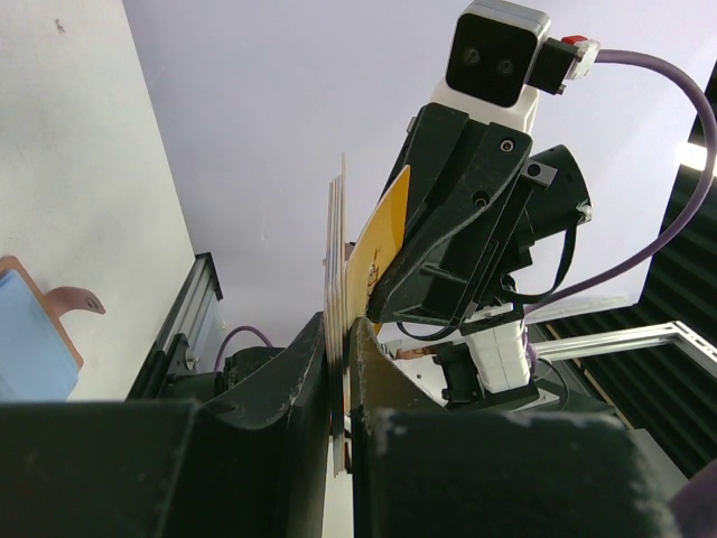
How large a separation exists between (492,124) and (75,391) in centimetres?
35.2

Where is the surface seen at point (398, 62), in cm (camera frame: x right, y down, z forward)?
(6.2, -31.3, 64.8)

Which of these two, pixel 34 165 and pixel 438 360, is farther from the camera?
pixel 438 360

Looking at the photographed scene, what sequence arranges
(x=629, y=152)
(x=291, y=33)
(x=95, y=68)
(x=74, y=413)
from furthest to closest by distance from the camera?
(x=629, y=152) > (x=291, y=33) > (x=95, y=68) > (x=74, y=413)

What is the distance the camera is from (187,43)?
1.941ft

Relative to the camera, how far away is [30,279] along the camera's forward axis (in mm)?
299

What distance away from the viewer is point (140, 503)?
0.030m

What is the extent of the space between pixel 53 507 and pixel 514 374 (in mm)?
513

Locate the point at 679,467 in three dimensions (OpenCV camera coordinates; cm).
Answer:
(180.3, 108.1, 242.8)

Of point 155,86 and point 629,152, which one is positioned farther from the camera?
point 629,152

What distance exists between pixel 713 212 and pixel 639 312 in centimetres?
67.8

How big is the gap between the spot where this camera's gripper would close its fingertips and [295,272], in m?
0.670

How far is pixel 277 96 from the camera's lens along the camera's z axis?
64.5 centimetres

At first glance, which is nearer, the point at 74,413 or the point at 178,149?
the point at 74,413

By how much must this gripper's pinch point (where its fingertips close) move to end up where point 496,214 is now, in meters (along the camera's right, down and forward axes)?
(0.073, -0.046, 0.065)

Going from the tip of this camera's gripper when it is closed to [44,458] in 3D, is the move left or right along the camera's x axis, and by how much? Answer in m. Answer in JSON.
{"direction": "left", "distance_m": 0.017}

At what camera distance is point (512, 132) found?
0.209 metres

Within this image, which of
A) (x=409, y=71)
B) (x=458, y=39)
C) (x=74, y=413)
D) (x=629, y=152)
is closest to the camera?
(x=74, y=413)

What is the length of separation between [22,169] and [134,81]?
0.923ft

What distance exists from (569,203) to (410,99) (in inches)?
18.12

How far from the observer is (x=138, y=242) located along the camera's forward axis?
49.1cm

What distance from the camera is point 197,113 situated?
63.8cm

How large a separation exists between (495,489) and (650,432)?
3.259 metres

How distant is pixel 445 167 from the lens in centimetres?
21.4

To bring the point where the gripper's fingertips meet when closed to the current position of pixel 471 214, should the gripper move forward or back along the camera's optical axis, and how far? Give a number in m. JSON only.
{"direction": "forward", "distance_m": 0.044}

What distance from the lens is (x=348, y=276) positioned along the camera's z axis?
131mm

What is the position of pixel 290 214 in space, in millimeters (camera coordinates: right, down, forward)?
(-111, -100, 747)
